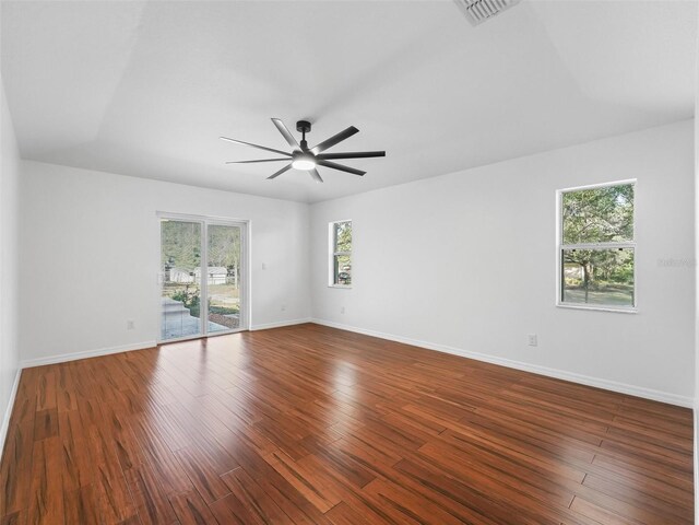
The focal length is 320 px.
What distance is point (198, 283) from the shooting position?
18.2 ft

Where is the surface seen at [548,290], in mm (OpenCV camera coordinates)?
(2314, 323, 3670)

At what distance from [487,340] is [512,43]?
337 cm

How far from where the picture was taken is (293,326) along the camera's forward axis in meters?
6.55

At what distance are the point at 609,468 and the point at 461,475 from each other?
97 centimetres

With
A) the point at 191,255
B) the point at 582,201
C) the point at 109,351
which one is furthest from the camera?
the point at 191,255

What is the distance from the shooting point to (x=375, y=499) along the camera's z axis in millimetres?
1741

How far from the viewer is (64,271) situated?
4.23 m

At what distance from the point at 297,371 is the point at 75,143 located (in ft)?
11.6

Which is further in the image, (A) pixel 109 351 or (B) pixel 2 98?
(A) pixel 109 351

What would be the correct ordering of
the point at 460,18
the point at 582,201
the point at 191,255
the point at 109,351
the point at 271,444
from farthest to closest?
the point at 191,255, the point at 109,351, the point at 582,201, the point at 271,444, the point at 460,18

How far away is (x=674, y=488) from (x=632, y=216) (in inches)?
97.3

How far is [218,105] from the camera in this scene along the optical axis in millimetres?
2668

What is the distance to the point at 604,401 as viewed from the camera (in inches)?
117

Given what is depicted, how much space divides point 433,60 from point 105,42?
2026 millimetres

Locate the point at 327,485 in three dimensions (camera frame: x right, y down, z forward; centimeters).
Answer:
(-13, 130, 185)

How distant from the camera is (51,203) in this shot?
4.14 metres

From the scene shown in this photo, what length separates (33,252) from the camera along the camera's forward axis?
4012 millimetres

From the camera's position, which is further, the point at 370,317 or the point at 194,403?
the point at 370,317

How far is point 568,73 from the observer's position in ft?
7.31

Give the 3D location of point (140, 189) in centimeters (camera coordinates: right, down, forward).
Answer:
(-321, -111, 485)

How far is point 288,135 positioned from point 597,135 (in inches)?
122

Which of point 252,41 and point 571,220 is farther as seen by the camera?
point 571,220
